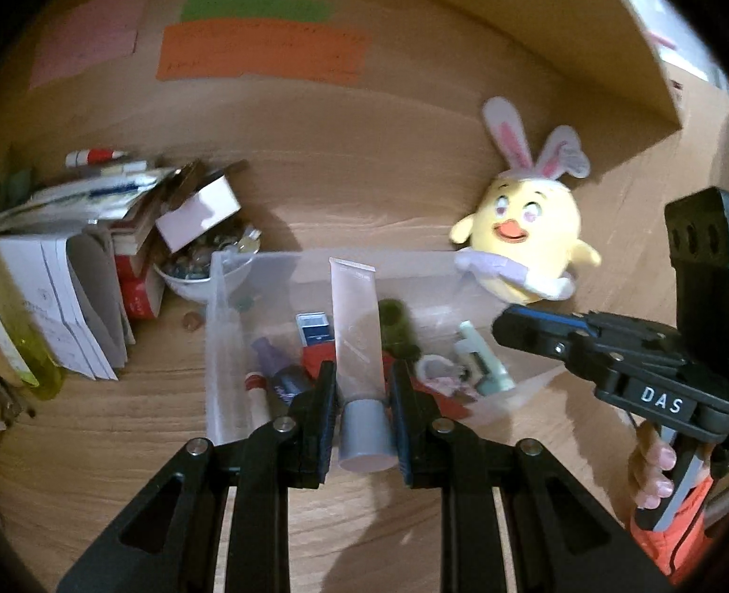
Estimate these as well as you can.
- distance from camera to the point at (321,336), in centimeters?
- 25 centimeters
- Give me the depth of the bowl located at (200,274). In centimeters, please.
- 21 centimeters
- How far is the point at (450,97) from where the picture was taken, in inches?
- 11 inches
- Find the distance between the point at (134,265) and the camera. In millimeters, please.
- 178 millimeters
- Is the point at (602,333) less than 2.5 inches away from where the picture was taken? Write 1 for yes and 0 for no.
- 0
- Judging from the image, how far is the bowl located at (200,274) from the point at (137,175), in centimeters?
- 10 centimeters
